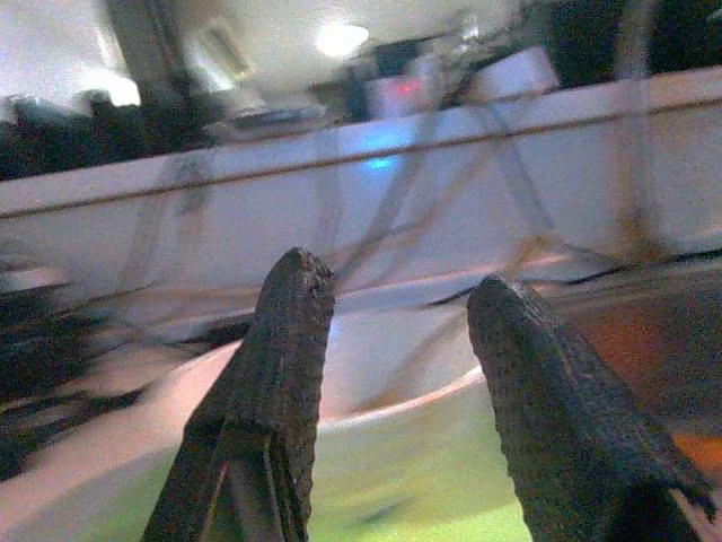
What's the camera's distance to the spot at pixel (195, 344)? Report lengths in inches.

approximately 22.2 inches

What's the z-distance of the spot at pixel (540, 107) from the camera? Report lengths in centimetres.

approximately 56.6 centimetres

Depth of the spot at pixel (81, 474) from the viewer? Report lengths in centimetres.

approximately 28.8 centimetres

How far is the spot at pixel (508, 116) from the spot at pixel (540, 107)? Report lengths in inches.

approximately 1.7 inches

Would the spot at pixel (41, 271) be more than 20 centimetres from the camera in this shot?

yes

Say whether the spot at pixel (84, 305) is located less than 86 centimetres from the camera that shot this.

yes

